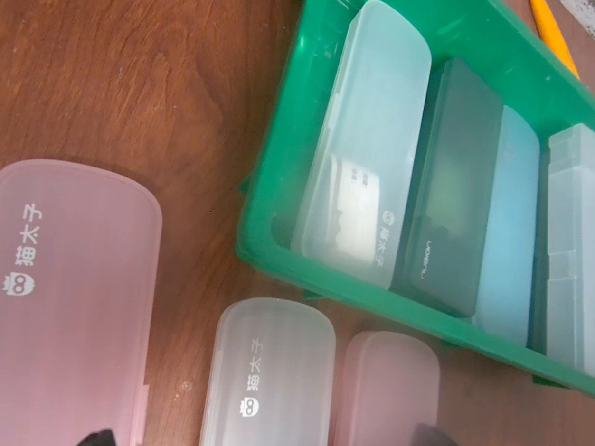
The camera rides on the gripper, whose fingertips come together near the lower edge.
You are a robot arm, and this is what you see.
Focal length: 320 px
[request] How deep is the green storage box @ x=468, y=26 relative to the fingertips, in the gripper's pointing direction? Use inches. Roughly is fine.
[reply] 10 in
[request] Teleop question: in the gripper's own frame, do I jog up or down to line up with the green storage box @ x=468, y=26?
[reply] up
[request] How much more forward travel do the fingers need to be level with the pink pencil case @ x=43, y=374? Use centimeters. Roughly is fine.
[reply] 4 cm
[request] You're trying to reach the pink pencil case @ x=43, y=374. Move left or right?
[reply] left
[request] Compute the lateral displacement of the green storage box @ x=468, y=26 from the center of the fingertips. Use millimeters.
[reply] 160 mm right
